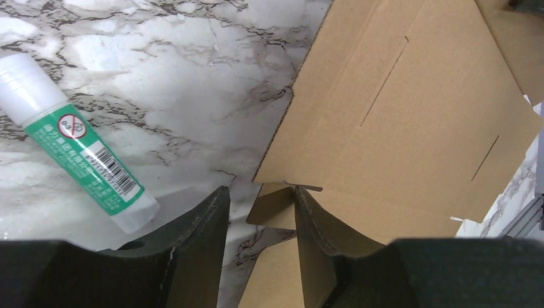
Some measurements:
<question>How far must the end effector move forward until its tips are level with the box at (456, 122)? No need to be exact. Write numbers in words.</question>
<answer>eighty-three millimetres</answer>
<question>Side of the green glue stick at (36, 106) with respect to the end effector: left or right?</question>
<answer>left</answer>
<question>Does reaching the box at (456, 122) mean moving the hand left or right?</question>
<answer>right</answer>
